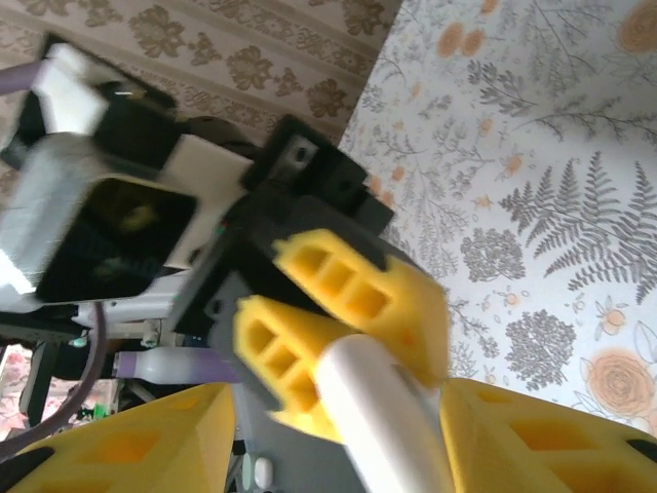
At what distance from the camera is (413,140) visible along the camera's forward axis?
0.493 metres

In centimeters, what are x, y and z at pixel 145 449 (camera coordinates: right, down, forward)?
(-3.4, 3.7, 7.1)

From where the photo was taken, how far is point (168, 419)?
0.072 meters

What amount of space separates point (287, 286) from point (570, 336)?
24.7 centimetres

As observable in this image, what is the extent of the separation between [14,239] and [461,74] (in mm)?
445

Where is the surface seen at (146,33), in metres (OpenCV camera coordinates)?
(-0.257, -0.295, 0.551)

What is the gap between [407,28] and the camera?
54.3cm

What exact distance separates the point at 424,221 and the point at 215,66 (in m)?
0.401

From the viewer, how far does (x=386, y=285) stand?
0.118 meters

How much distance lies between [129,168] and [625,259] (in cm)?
30.6

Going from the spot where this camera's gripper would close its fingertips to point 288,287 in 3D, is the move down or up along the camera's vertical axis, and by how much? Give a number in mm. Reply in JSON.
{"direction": "up", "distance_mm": 20}

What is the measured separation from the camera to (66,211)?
0.096 metres

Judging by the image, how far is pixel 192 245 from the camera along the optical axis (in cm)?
16.9

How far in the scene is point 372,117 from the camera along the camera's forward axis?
585mm

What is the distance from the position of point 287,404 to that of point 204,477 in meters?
0.053

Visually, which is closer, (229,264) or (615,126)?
(229,264)

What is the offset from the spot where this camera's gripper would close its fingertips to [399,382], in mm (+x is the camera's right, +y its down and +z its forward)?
(17, 0, 11)

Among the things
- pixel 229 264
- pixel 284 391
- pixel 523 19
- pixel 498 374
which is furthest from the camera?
pixel 523 19

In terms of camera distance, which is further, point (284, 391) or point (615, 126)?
point (615, 126)

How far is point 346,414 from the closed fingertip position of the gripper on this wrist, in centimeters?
1.3

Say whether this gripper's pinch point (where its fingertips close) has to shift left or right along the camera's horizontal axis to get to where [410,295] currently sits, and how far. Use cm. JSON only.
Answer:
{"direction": "right", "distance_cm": 2.1}

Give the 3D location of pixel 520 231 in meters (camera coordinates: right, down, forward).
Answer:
(0.164, -0.013, 0.345)

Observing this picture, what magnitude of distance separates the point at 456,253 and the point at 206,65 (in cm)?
46.2

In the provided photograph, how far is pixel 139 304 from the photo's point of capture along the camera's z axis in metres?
0.425

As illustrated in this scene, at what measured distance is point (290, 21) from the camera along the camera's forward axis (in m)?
0.600

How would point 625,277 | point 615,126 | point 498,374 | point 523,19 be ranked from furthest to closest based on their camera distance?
1. point 523,19
2. point 498,374
3. point 615,126
4. point 625,277

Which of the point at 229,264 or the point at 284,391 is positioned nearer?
the point at 284,391
